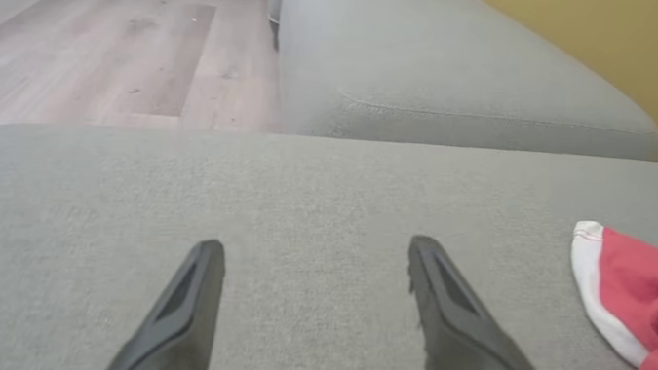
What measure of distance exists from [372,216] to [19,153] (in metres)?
0.291

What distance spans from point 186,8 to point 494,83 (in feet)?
6.132

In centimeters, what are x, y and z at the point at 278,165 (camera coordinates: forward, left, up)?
(40.5, 4.3, 1.7)

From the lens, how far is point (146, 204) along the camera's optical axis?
1.081ft

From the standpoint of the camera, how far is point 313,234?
0.322 metres

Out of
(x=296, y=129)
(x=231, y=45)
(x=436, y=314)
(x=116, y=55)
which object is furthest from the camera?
(x=231, y=45)

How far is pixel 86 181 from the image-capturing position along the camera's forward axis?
34.9cm

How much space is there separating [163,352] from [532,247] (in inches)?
12.48

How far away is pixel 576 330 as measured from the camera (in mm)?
277

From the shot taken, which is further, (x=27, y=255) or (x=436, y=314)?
(x=27, y=255)

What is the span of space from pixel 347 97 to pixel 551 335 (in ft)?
1.566

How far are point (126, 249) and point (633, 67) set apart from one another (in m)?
0.950

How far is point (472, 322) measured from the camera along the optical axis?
0.080m

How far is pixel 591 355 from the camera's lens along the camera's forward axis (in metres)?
0.262

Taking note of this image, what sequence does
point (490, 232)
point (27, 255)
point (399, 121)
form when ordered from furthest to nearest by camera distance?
1. point (399, 121)
2. point (490, 232)
3. point (27, 255)

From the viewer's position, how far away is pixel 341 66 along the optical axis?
0.749 m

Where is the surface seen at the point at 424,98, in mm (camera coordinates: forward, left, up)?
(688, -135, 122)

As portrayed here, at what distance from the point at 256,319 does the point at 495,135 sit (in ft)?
1.763

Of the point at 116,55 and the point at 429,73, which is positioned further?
the point at 116,55

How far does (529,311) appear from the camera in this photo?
28.4cm

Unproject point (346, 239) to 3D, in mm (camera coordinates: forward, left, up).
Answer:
(320, -12, -37)

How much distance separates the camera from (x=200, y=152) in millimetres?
410

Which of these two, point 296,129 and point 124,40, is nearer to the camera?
point 296,129
